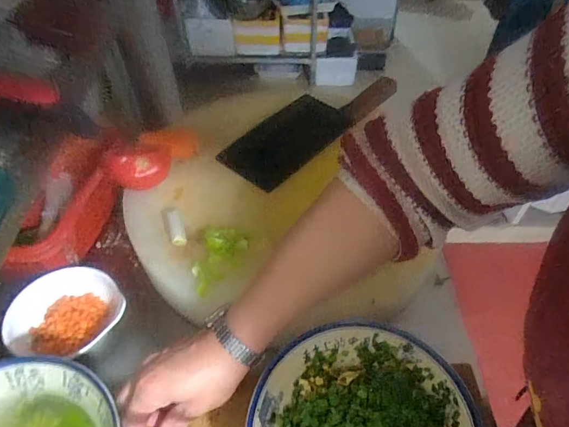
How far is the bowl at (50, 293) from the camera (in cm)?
44.1
